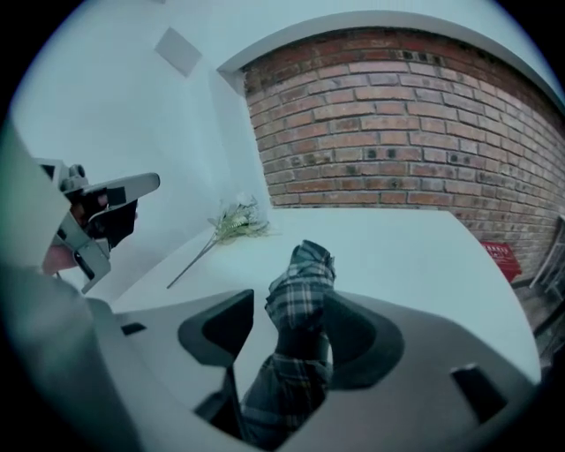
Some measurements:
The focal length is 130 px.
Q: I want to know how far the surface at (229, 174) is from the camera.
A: Approximately 51.2cm.
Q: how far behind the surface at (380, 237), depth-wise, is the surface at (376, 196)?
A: Approximately 26.5cm.
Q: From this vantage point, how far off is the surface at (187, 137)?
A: Approximately 44.2cm.
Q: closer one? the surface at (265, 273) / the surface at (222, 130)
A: The surface at (265, 273).
